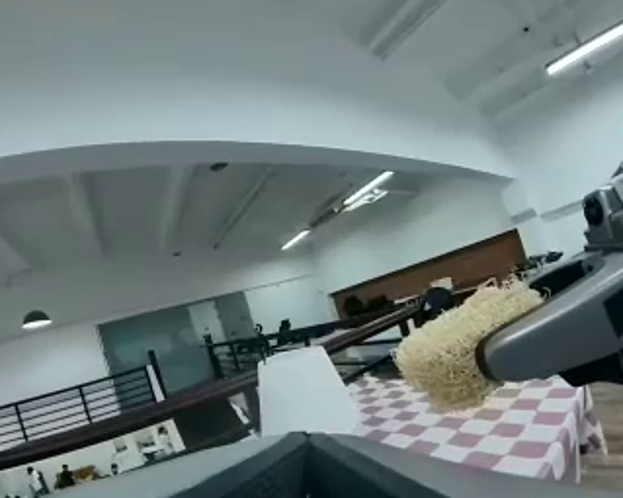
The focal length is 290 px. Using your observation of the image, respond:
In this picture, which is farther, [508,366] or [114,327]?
[114,327]

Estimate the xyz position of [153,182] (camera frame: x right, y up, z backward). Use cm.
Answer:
(-241.0, 106.8, -420.6)

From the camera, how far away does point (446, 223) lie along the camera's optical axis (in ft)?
17.947

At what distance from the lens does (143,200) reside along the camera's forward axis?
450.2 cm

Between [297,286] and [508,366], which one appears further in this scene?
[297,286]

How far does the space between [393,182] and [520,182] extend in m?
2.300

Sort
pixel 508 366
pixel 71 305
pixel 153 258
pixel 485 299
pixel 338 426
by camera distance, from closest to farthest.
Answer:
pixel 508 366, pixel 485 299, pixel 338 426, pixel 71 305, pixel 153 258

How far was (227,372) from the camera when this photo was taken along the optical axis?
6.120m

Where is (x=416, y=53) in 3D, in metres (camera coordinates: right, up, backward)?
(1.224, 2.310, -3.106)

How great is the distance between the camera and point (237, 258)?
706.9cm

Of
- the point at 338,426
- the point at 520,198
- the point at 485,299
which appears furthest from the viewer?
the point at 520,198

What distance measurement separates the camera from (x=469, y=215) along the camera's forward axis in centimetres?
513.0

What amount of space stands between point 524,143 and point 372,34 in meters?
3.200

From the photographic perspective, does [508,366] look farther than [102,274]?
No

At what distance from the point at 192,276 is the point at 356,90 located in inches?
218.79

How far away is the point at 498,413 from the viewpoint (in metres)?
0.681

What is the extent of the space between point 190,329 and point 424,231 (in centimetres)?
564.9

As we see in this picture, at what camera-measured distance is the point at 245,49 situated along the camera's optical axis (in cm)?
187.8

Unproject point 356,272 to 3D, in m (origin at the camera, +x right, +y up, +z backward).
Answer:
(1.057, -0.540, -6.865)

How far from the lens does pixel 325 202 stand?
259.00 inches

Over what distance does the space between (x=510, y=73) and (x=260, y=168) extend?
155.12 inches

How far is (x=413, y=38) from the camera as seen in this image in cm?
286.5

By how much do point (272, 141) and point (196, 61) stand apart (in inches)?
28.15
